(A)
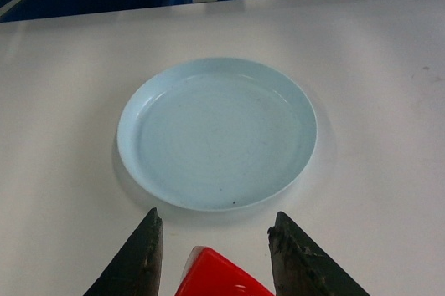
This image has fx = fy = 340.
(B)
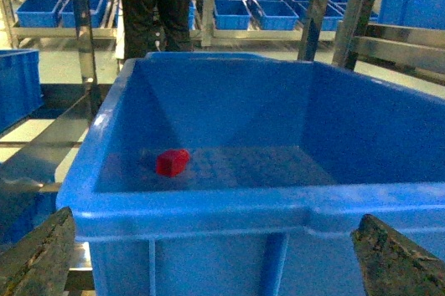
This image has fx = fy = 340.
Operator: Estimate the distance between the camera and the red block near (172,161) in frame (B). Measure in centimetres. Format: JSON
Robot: {"estimate_cm": 53.7}
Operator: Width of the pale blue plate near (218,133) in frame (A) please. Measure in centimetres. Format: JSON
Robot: {"estimate_cm": 18.6}
